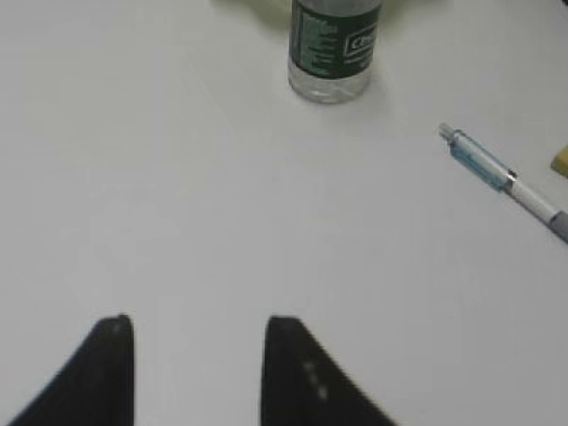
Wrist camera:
In the pointing direction, the distance still to close between the jaws and the bottle at pixel (335,20) is 35 centimeters.
For a straight-on approach to the bottle at pixel (335,20), shift the end effector 9 centimeters to the right and 1 centimeter up.
